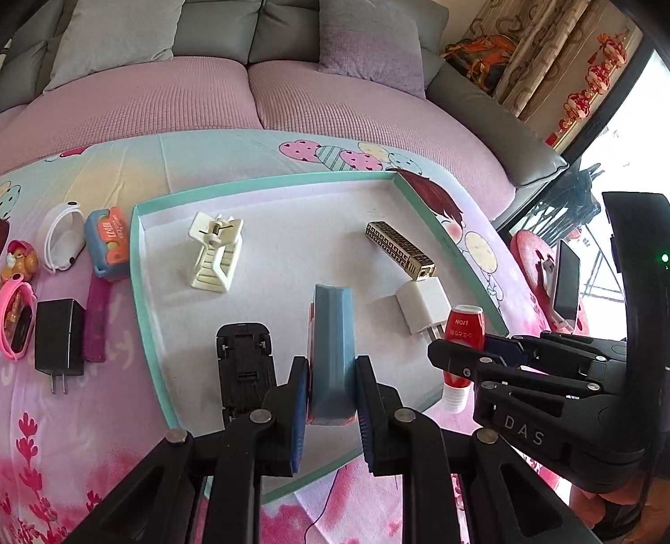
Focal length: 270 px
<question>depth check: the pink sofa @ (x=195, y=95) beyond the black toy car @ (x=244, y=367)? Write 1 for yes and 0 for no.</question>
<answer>1</answer>
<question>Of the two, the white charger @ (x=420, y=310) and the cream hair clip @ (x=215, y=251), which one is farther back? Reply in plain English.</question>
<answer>Of the white charger @ (x=420, y=310) and the cream hair clip @ (x=215, y=251), the more remote from the camera is the white charger.</answer>
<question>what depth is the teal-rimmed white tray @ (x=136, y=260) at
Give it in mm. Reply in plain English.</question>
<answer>The distance from the camera to the teal-rimmed white tray @ (x=136, y=260) is 159 mm.</answer>
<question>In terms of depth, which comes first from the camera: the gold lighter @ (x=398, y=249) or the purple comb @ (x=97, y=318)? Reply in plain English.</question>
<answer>Between the gold lighter @ (x=398, y=249) and the purple comb @ (x=97, y=318), the lens is nearest to the purple comb.</answer>
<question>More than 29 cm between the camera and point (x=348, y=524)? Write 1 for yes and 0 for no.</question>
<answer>0</answer>
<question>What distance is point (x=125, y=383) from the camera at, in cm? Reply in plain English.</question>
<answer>In camera coordinates, point (x=125, y=383) has a depth of 13.3 cm.</answer>
